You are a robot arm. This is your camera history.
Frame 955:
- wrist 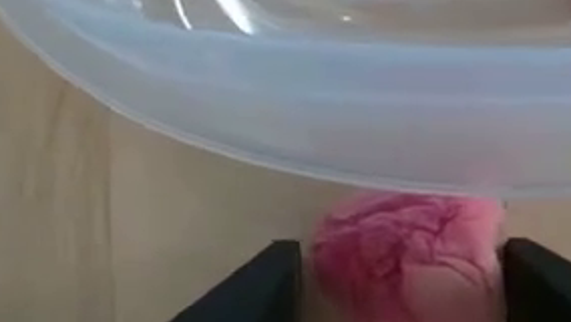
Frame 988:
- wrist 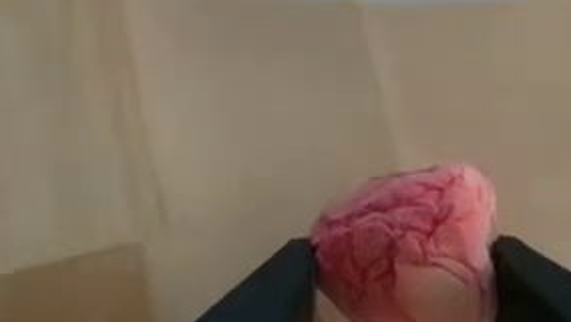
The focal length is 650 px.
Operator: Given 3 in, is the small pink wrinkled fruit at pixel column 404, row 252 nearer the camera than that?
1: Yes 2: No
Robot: 2
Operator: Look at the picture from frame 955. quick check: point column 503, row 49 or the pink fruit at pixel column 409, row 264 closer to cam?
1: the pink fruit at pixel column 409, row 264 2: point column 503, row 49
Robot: 1
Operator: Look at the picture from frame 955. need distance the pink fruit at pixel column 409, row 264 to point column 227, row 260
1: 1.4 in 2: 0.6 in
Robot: 1
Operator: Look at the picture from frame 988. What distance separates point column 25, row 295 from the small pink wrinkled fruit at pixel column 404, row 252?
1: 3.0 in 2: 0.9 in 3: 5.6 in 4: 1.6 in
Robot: 1
